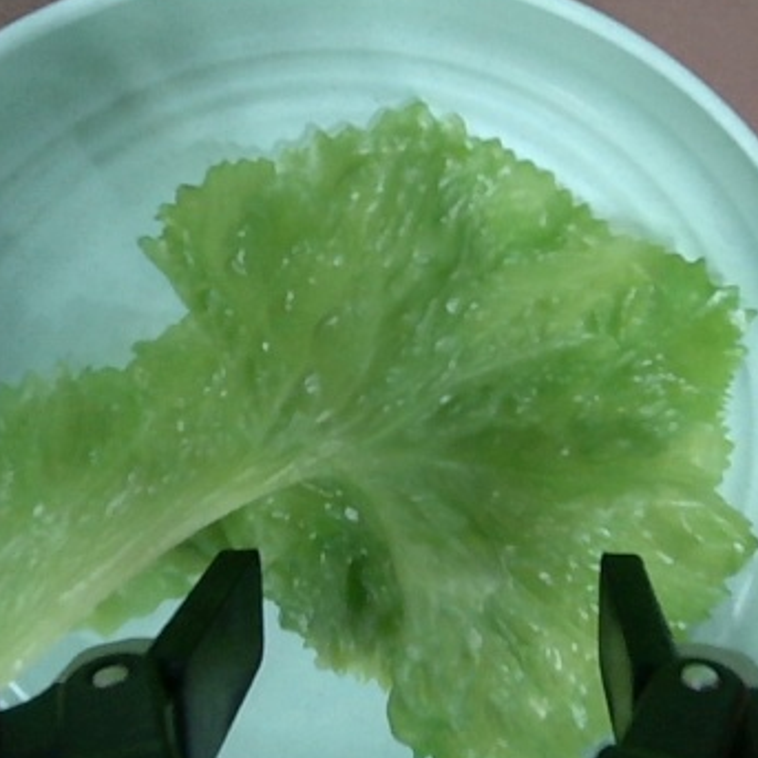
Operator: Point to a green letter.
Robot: There isn't a green letter in this view.
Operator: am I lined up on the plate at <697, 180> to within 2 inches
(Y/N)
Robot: N
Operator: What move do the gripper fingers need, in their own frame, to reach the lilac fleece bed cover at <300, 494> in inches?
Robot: I can't spot any lilac fleece bed cover.
